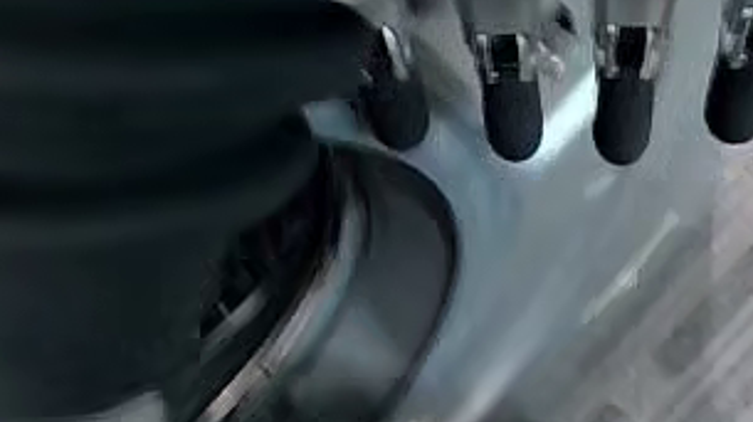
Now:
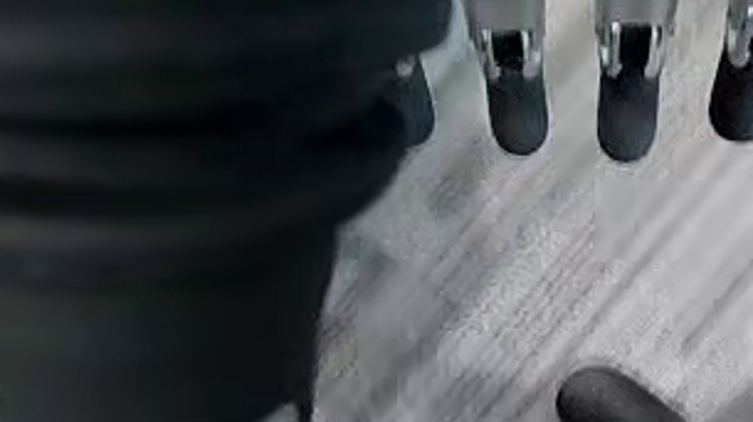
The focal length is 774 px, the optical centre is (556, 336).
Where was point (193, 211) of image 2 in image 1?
on the gripper
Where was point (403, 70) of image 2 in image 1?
on the gripper
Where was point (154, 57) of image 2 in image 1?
on the gripper
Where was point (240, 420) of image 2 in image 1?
on the gripper
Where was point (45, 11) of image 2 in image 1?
on the gripper
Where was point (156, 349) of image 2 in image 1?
on the gripper
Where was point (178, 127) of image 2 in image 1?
on the gripper
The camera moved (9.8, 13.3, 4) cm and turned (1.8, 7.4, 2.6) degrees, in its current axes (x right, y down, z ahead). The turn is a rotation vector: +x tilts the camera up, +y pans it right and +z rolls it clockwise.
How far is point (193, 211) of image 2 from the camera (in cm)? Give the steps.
Match in image 1: it moves with the camera, so can't triangulate
Depth ≈ 5.1 cm
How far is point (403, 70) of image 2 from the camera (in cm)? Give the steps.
Match in image 1: it moves with the camera, so can't triangulate
Depth ≈ 6.5 cm
